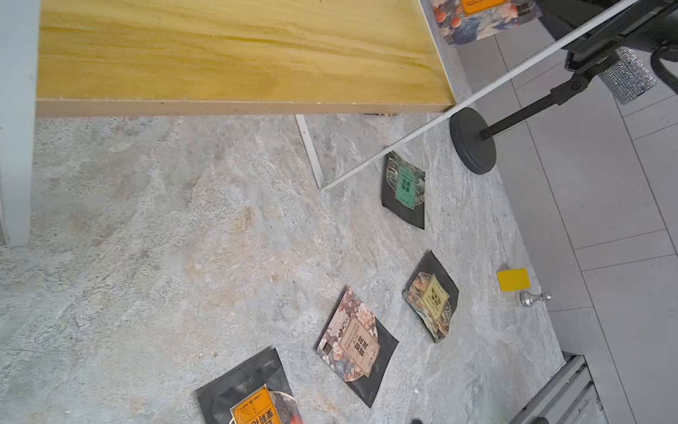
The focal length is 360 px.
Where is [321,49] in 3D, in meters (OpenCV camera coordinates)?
(-0.012, -0.083, 0.206)

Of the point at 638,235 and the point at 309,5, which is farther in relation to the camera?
the point at 638,235

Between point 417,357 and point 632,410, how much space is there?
504 millimetres

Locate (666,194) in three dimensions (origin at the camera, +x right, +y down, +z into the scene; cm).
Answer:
(48.5, -2.1, 62.8)

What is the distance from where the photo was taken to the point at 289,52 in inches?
7.39

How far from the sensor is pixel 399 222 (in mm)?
480

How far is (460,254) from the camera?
55.2 centimetres

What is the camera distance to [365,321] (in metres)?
0.386

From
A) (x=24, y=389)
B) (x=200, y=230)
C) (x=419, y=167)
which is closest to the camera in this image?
(x=24, y=389)

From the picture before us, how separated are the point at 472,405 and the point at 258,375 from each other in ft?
1.017

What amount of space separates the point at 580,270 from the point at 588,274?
0.038ft

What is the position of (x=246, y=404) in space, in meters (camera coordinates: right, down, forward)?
(-0.076, 0.146, 0.276)

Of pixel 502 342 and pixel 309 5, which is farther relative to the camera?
pixel 502 342

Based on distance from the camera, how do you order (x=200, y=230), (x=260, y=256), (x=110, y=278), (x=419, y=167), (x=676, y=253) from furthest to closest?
(x=676, y=253)
(x=419, y=167)
(x=260, y=256)
(x=200, y=230)
(x=110, y=278)

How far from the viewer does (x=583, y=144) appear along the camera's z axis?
0.686 m

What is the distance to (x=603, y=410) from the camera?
70.4cm

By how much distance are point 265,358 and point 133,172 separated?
7.19 inches

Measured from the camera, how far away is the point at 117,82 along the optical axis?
0.408ft

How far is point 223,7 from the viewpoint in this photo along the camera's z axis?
0.544 feet

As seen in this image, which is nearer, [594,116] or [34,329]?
[34,329]

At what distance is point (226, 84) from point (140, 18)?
0.039 meters

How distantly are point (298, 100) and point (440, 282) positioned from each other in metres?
0.370

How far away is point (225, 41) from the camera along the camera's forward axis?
0.530 feet
